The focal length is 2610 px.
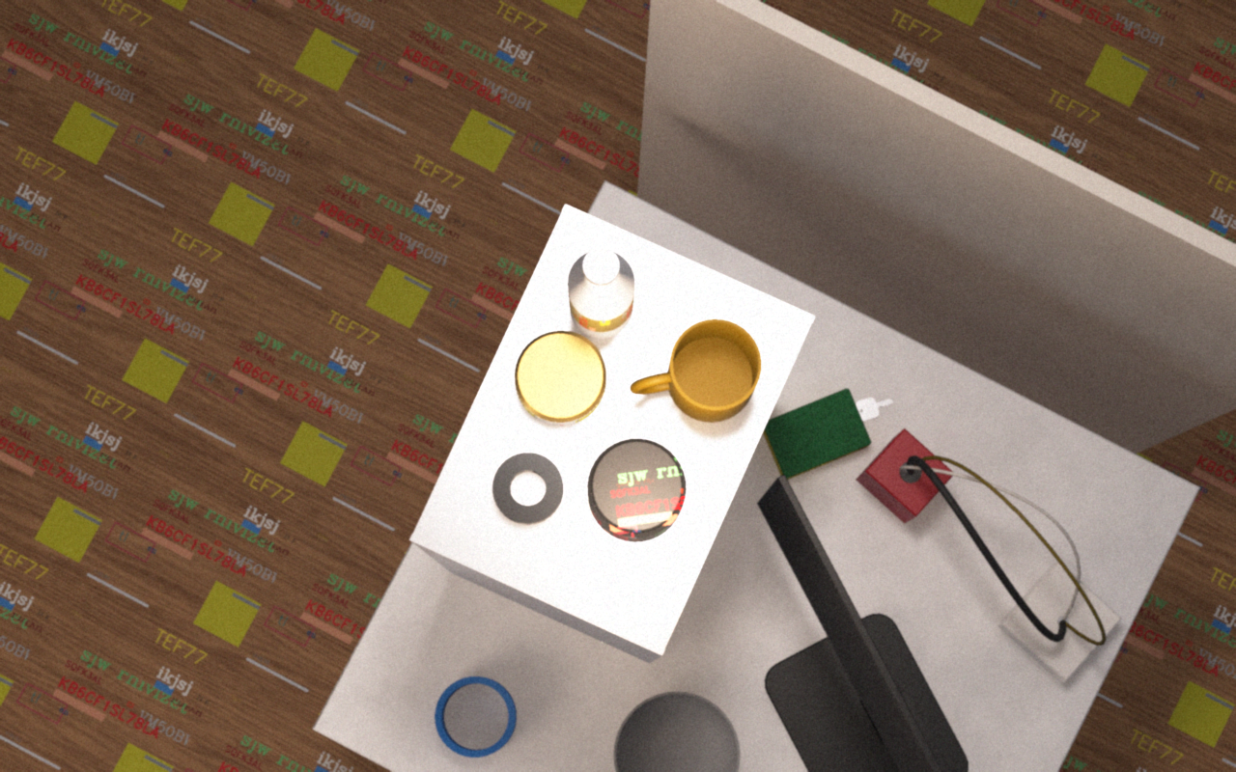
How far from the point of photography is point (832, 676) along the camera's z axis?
9.901 ft

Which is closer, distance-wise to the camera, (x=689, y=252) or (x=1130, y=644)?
(x=689, y=252)

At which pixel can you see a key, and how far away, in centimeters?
(870, 407), 306.2 centimeters

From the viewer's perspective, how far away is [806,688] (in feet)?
9.89

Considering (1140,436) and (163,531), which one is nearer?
(1140,436)

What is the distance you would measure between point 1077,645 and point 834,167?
0.61 metres

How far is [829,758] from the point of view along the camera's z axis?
3.01m

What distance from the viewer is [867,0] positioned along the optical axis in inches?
156.61

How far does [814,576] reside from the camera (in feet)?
8.83

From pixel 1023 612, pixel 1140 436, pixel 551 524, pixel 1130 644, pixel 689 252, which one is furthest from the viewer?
pixel 1130 644

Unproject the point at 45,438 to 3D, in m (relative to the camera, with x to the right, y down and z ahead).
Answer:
(-0.853, 0.078, 3.892)

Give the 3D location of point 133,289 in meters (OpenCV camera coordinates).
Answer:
(-0.727, -0.144, 3.919)

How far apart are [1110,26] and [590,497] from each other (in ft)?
6.38

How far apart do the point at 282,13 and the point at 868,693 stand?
169.3cm

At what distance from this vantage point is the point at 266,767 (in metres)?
3.84

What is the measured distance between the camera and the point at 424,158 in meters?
3.94

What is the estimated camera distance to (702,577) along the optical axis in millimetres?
3040

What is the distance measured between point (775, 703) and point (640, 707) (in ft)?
0.52
